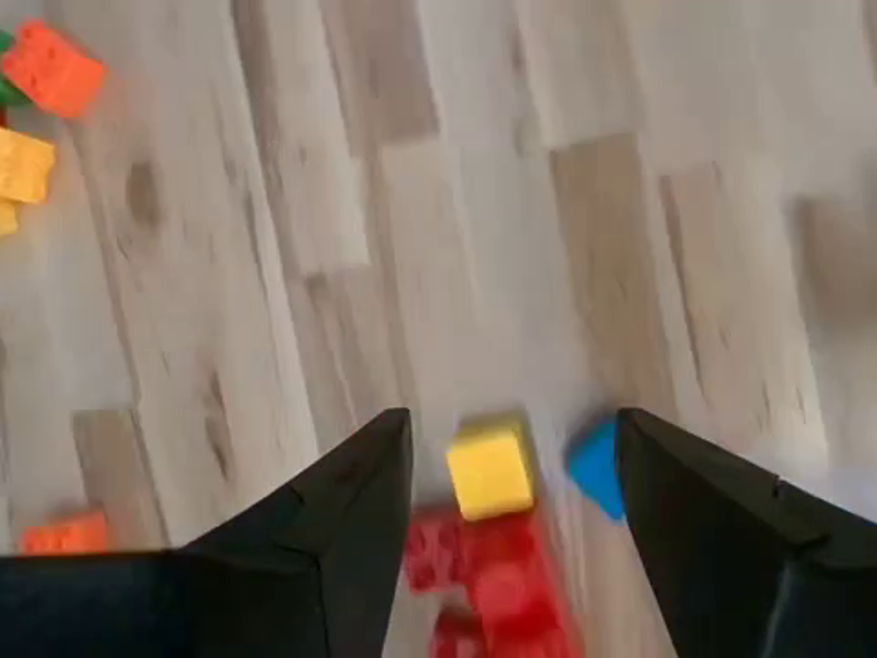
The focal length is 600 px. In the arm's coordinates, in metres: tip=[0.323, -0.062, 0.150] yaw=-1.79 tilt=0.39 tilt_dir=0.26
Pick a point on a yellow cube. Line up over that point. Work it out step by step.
Yellow cube: pixel (490, 470)
Spot straight below the gripper: (554, 366)
Error right in the image ≈ -0.024 m
Error up in the image ≈ -0.040 m
Image right, in the arm's axes = (cos(yaw), sin(yaw)) = (cos(-1.79), sin(-1.79)) = (-0.217, -0.976)
Image up, in the arm's axes = (-sin(yaw), cos(yaw)) = (0.976, -0.217)
Move = error right · image right + error up · image up = -0.024 · (-0.217, -0.976) + (-0.040) · (0.976, -0.217) = (-0.034, 0.032) m
New position = tip + move = (0.323, -0.062) + (-0.034, 0.032) = (0.289, -0.030) m
Length of the move = √((-0.034)² + 0.032²) = 0.047 m
Lined up already (within 0.02 m)? 0.047 ≥ 0.02, so no
